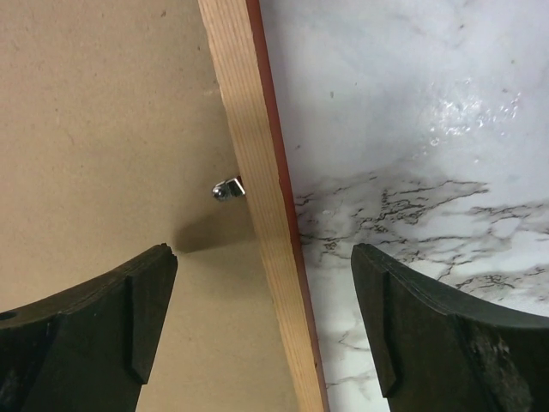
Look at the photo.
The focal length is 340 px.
- the camera and point (x=504, y=27) less than 4 cm apart? Answer yes or no.
- No.
- the camera and point (x=98, y=29) less than 6.5 cm apart? Answer yes or no.
- No.
- the camera and point (x=473, y=298) less than 5.1 cm apart? Answer yes or no.
- No.
